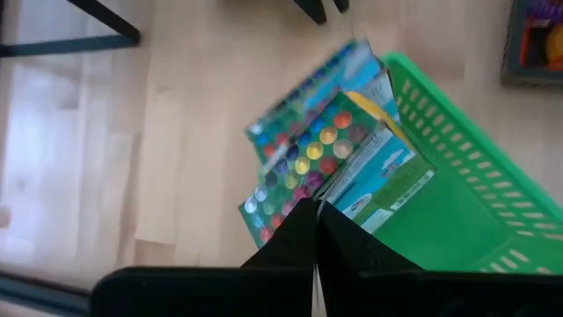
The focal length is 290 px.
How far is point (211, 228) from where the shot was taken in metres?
0.264

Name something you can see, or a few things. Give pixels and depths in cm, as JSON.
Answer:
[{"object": "green slotted plastic basket", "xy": [457, 207], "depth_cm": 20.8}]

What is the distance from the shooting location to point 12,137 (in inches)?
13.79

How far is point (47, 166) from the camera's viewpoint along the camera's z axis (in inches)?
12.99

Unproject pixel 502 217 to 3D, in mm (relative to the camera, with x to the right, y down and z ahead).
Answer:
(151, 37, 194)

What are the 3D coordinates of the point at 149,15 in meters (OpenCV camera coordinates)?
(-0.144, -0.158, 0.303)

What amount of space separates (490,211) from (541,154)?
52 mm

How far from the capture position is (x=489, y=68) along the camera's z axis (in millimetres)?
209

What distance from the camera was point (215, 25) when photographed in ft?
0.914

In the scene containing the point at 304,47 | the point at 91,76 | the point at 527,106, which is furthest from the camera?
the point at 91,76

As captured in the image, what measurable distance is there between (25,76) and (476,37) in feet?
1.601

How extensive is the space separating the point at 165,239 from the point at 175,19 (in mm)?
223

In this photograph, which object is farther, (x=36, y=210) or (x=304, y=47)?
(x=36, y=210)

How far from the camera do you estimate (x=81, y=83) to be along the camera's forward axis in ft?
1.064

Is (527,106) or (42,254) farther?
(42,254)

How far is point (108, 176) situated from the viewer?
0.995 feet

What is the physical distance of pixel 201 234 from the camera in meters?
0.267

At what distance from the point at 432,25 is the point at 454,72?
0.042 meters
